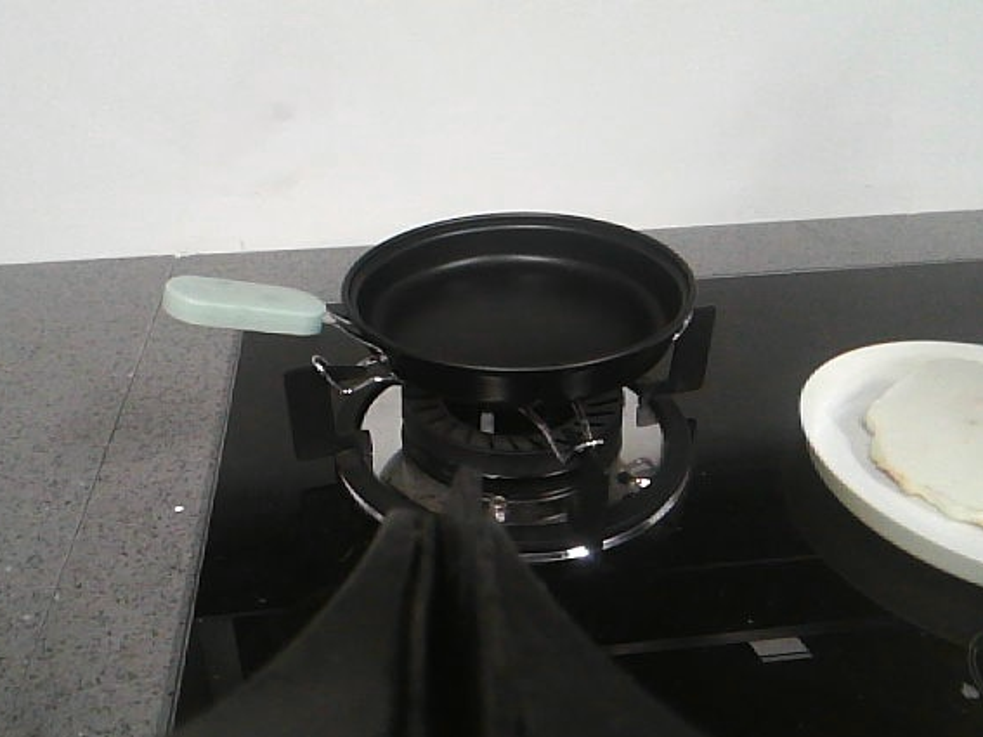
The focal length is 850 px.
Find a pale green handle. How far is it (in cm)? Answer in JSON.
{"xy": [243, 306], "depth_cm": 33.7}
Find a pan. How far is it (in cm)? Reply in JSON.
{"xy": [519, 313], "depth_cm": 43.5}
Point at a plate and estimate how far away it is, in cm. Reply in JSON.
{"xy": [838, 417], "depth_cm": 43.6}
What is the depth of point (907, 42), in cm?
62.8
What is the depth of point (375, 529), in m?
0.386
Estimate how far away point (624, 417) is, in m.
0.447
